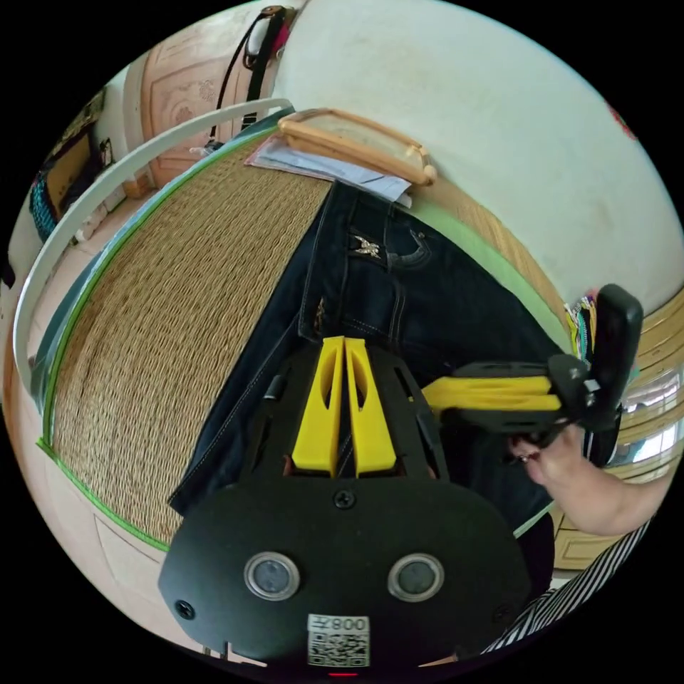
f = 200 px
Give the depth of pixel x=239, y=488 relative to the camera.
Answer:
4.7 cm.
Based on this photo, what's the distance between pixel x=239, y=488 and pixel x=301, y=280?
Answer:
20.6 cm.
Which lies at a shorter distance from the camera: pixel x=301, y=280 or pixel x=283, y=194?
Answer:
Pixel x=301, y=280.
